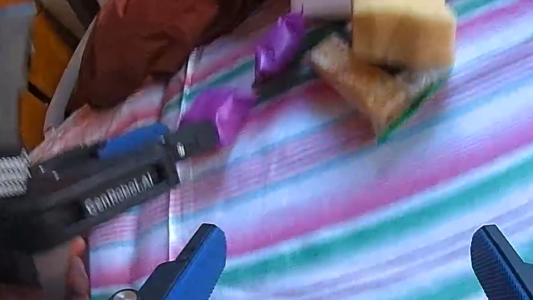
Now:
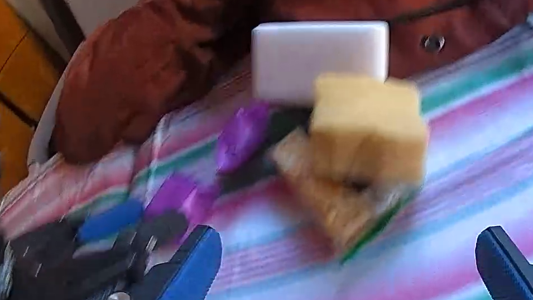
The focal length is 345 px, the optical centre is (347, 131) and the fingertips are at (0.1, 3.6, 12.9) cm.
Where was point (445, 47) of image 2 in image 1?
out of view
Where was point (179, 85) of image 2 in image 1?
[213, 18]
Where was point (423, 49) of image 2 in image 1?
out of view
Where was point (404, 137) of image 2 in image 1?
[435, 21]
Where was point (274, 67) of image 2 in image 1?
out of view
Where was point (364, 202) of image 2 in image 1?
[399, 85]
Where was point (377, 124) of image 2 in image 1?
[411, 8]
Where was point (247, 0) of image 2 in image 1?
out of view
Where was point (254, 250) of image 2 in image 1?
[291, 146]
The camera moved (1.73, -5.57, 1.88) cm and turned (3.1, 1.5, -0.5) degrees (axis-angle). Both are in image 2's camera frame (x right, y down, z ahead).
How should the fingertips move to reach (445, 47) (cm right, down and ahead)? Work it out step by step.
In image 1: out of view, so can't triangulate
Depth by eye ≈ 23.2 cm
Right of the camera ≈ 6.9 cm
Down from the camera ≈ -6.0 cm
From the fingertips = (right, down, depth) − fingertips = (6.9, -6.0, 23.2) − (0.1, 3.6, 12.9) = (6.8, -9.6, 10.3) cm
Would closing now pinch that exact spot? no
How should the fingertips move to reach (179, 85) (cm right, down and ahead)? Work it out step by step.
In image 1: (213, 18)
Lens distortion: too large to triangulate
Depth by eye ≈ 30.4 cm
Right of the camera ≈ -16.3 cm
Down from the camera ≈ -4.5 cm
From the fingertips = (right, down, depth) − fingertips = (-16.3, -4.5, 30.4) − (0.1, 3.6, 12.9) = (-16.4, -8.1, 17.5) cm
Would closing now pinch that exact spot? no
